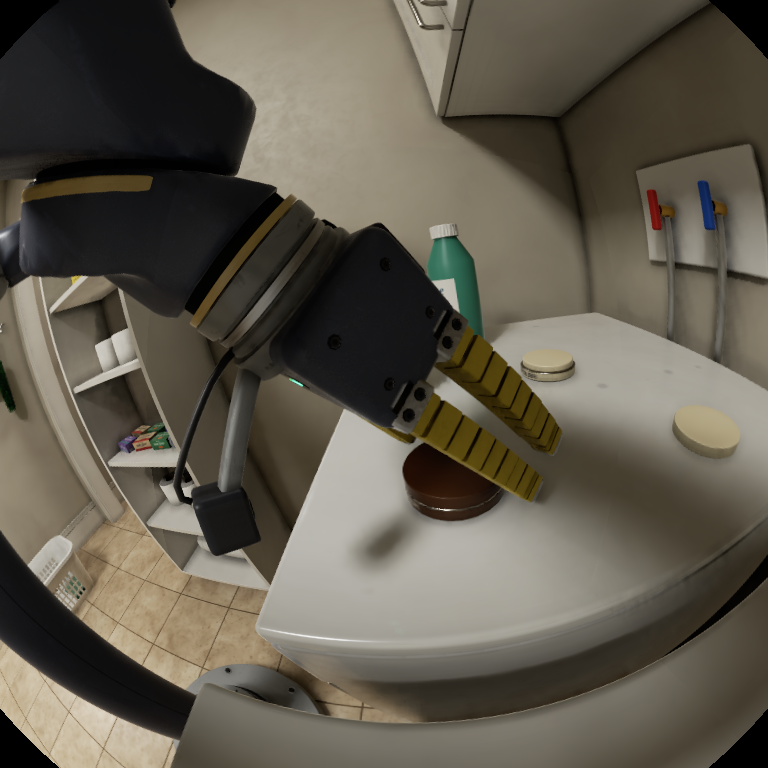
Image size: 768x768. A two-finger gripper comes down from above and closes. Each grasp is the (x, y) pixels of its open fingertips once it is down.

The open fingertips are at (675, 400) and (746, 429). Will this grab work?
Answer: No

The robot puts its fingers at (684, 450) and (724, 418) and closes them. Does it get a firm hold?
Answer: Yes

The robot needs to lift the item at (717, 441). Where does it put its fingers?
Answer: [[666, 418], [744, 448]]

